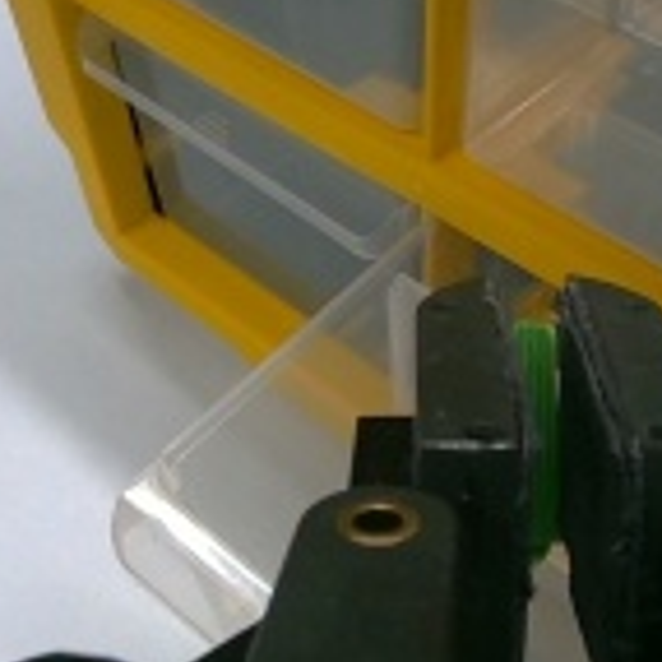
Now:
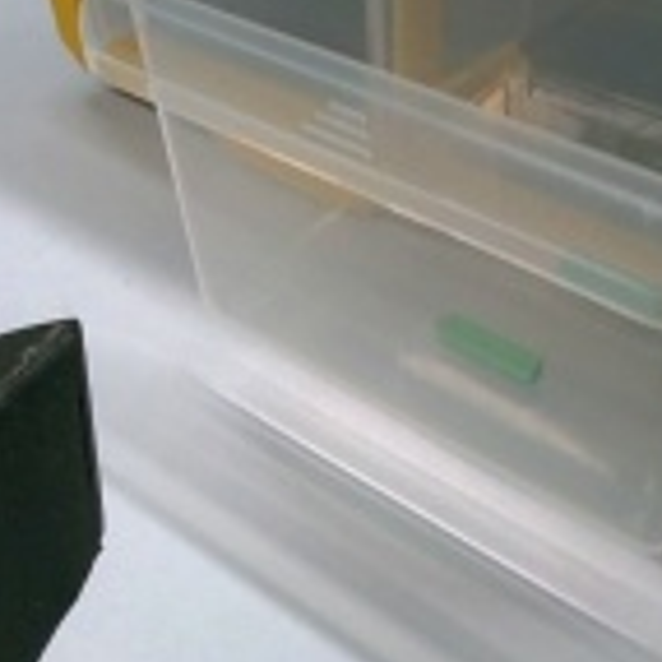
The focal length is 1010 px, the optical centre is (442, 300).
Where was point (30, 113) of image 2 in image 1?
[66, 294]
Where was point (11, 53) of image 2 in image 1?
[48, 207]
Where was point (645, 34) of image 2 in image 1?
hidden
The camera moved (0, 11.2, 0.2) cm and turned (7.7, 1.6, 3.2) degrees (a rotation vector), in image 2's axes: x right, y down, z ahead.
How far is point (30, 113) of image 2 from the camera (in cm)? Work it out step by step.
Match in image 1: (66, 294)
Lens distortion: small
Corrected for the turn = (66, 294) rotated by (-7.7, -1.6, -3.2) degrees = (34, 453)
Parallax in y = 453 - 113 = 340 px
Pixels from centre = 453 - 300 = 153 px
Depth = (focal length * move down - pixels from centre * move ahead) / parallax = (1010 * 11.2 - 153 * 0.2) / 340 = (11312 - 30.6) / 340 = 11281.4 / 340 = 33.2 cm
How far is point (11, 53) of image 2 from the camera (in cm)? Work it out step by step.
Match in image 1: (48, 207)
Lens distortion: small
Corrected for the turn = (48, 207) rotated by (-7.7, -1.6, -3.2) degrees = (15, 366)
Parallax in y = 366 - 53 = 313 px
Pixels from centre = 366 - 300 = 66 px
Depth = (focal length * move down - pixels from centre * move ahead) / parallax = (1010 * 11.2 - 66 * 0.2) / 313 = (11312 - 13.2) / 313 = 11298.8 / 313 = 36.1 cm
